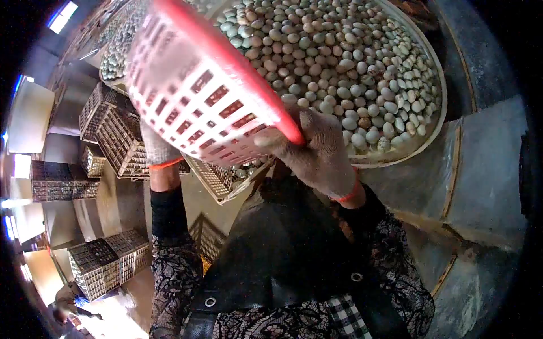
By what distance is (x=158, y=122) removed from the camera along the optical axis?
0.142 m

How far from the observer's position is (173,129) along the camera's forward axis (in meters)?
0.149

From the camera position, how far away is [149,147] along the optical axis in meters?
0.212

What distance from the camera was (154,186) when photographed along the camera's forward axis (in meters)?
0.241

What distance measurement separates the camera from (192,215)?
1.365 m

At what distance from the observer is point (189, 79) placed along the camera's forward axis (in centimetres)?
10.9

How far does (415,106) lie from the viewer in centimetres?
43.3

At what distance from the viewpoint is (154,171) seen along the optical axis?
234mm

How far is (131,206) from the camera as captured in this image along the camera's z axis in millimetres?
1345

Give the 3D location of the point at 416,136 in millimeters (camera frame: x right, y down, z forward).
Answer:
(518, -130, 432)
